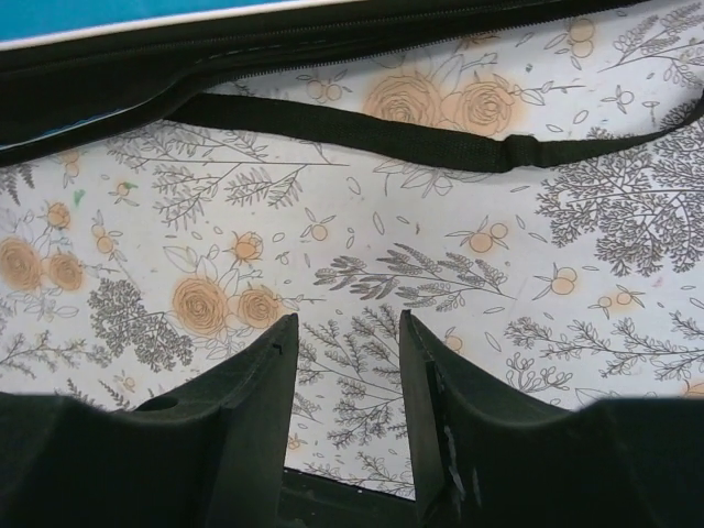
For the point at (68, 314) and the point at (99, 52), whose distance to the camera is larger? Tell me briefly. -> The point at (68, 314) is further away.
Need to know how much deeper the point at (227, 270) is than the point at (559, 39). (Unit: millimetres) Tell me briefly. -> About 72 mm further away.
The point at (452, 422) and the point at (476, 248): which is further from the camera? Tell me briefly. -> The point at (476, 248) is the more distant one.
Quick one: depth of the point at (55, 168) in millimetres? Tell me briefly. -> Around 280 mm.
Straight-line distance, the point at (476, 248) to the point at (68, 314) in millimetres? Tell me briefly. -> Approximately 286 mm.
